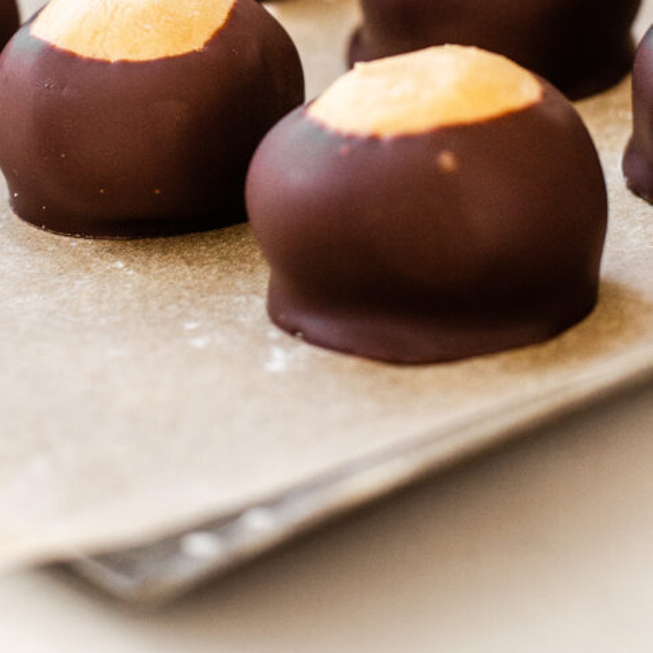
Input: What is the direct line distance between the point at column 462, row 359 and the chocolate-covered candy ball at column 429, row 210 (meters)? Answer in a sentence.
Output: A string stretched from the point at column 462, row 359 to the chocolate-covered candy ball at column 429, row 210 would measure 0.015 m.
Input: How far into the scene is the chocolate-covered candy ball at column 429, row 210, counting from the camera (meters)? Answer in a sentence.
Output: In this image, the depth of the chocolate-covered candy ball at column 429, row 210 is roughly 0.273 m.
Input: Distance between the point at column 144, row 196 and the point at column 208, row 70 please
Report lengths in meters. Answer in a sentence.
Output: The vector from the point at column 144, row 196 to the point at column 208, row 70 has a length of 0.014 m.
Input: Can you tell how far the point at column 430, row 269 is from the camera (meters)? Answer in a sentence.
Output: The camera is separated from the point at column 430, row 269 by 0.274 m.
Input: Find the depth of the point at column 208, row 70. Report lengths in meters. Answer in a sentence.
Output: The distance between the lens and the point at column 208, row 70 is 0.303 m.
